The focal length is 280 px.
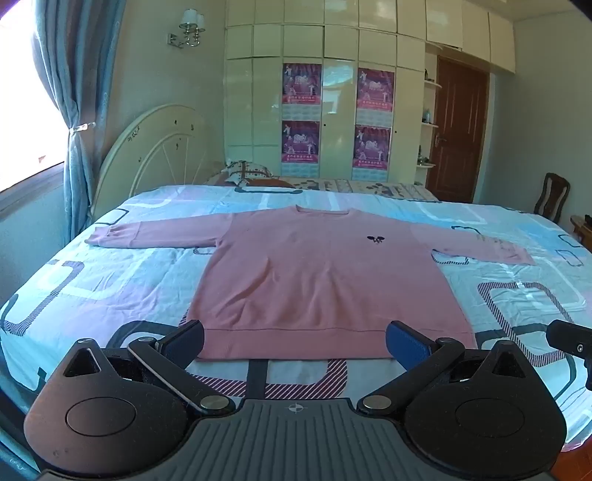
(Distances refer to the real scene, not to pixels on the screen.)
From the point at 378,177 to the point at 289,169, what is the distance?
966 millimetres

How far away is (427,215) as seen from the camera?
847 millimetres

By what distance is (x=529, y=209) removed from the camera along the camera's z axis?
7.436 ft

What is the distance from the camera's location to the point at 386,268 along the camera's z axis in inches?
22.02

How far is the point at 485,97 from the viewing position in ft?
8.594

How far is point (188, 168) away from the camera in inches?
70.27

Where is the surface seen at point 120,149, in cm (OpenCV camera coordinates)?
(-80.1, -48.9, 100.7)

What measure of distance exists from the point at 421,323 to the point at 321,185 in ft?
6.255

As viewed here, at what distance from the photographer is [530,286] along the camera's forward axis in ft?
1.606

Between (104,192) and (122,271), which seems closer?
(122,271)

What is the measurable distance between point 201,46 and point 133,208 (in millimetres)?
1824

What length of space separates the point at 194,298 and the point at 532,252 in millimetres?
921

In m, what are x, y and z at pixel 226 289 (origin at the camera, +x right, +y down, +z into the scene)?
(-0.125, 0.057, 0.480)

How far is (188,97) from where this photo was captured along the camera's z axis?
1.699m

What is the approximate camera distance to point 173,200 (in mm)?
872

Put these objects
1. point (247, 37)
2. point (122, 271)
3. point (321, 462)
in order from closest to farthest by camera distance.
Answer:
1. point (321, 462)
2. point (122, 271)
3. point (247, 37)

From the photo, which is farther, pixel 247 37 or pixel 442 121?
pixel 442 121
